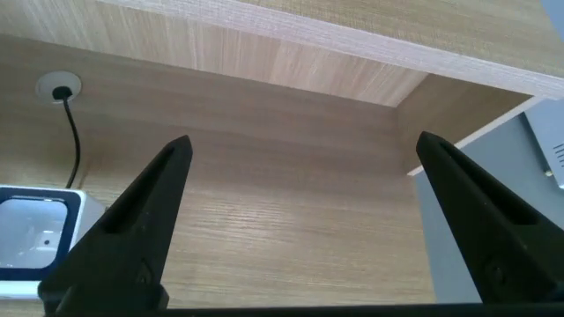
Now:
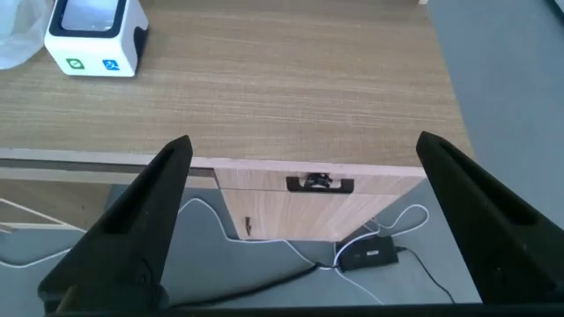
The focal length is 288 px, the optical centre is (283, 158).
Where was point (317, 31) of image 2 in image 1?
[302, 214]
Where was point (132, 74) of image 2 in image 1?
hidden
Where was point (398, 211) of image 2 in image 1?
hidden
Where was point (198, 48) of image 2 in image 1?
hidden
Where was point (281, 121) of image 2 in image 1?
out of view
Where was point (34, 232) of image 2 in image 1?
out of view
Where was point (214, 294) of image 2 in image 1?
out of view
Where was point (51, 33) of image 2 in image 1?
out of view
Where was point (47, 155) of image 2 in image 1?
out of view
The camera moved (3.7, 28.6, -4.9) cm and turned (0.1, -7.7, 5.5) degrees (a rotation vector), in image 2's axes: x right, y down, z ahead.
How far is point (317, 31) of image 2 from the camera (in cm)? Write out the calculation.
Match in image 1: (302, 214)
Lens distortion: small
With the camera's turn undone = (302, 214) rotated by (-0.1, 7.7, -5.5) degrees = (347, 212)
Disparity in y = 212 - 31 = 181 px
Pixels from centre = 212 - 158 = 54 px
Depth = (focal length * move down - pixels from centre * move ahead) / disparity = (288 * 28.6 - 54 * (-4.9)) / 181 = (8236.8 - (-264.6)) / 181 = 8501.4 / 181 = 47.0 cm
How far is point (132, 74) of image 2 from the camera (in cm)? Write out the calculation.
Match in image 1: hidden, so can't triangulate
Depth ≈ 38.6 cm
